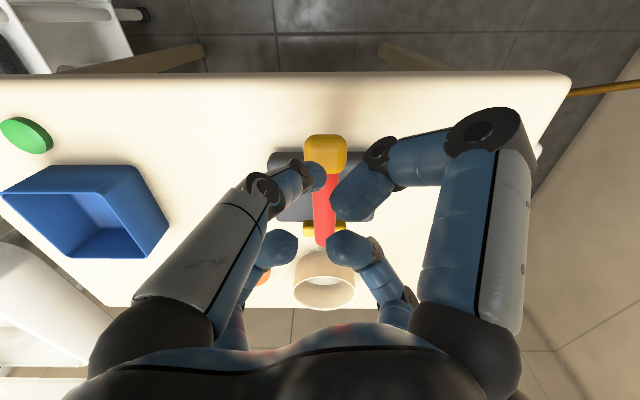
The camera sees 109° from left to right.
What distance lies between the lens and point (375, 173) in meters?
0.087

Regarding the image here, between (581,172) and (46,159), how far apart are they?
176.0 centimetres

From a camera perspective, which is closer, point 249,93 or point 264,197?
point 264,197

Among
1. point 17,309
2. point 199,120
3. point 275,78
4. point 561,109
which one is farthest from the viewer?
point 561,109

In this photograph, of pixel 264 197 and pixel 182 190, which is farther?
pixel 182 190

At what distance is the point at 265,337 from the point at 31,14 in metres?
1.420

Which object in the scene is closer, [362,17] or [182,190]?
[182,190]

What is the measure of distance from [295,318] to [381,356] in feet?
4.863

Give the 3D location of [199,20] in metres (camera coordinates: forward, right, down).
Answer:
(0.850, -0.442, -0.658)

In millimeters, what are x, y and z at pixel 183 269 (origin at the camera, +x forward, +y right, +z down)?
(49, -29, 15)

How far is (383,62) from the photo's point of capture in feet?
3.036

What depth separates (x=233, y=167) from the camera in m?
0.311

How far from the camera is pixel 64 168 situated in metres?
0.299

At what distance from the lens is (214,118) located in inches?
10.64

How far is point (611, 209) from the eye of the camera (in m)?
0.967

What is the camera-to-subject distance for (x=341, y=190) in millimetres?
91

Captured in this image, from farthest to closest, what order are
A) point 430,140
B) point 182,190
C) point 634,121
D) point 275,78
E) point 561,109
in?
point 561,109
point 634,121
point 182,190
point 275,78
point 430,140

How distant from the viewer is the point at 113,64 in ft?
1.702

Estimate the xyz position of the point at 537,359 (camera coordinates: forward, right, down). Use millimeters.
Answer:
(1173, 1101, 807)

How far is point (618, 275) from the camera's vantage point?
3.095 ft

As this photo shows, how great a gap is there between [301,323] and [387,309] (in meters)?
1.373

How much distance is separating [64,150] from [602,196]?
1697mm

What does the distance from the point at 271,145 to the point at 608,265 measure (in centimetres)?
149.0
